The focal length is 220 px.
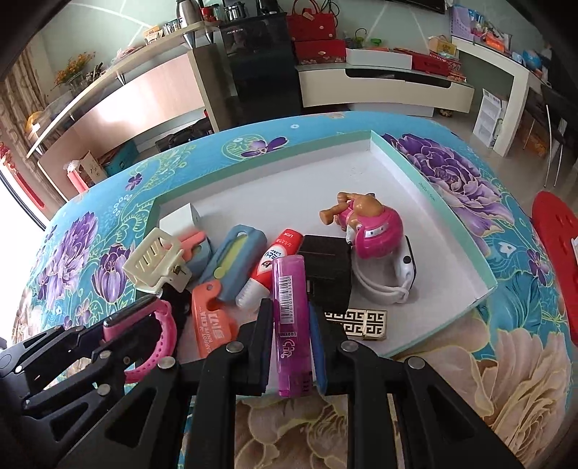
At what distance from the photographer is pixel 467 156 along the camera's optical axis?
240mm

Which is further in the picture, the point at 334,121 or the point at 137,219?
the point at 334,121

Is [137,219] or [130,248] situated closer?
[130,248]

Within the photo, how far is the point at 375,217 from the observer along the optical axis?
133mm

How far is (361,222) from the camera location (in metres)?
0.139

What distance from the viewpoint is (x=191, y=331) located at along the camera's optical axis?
6.60 inches

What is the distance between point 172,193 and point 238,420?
0.251 meters

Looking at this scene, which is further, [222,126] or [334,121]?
[222,126]

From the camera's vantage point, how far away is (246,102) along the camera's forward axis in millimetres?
1003

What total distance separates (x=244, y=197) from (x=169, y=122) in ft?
5.246

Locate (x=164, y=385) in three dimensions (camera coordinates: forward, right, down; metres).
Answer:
(0.055, -0.041, 0.046)

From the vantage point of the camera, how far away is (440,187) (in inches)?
8.22

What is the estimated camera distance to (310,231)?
204 millimetres

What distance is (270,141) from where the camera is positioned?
11.74 inches

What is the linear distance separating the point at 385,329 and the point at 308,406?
75 mm

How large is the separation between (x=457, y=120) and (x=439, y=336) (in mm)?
1907

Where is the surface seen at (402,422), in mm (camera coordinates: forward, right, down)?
(50, 39, 60)
